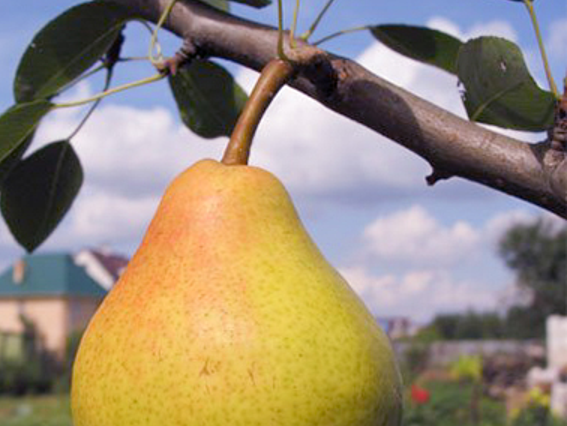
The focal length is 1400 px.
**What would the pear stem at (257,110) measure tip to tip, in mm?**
It's 29 mm long.

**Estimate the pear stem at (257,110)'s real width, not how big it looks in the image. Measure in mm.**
Approximately 5 mm.

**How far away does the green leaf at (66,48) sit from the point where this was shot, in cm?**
I'd estimate 36.8 cm.

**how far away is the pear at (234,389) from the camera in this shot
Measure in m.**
0.334 m, roughly.

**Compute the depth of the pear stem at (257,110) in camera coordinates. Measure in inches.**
About 13.6 in.

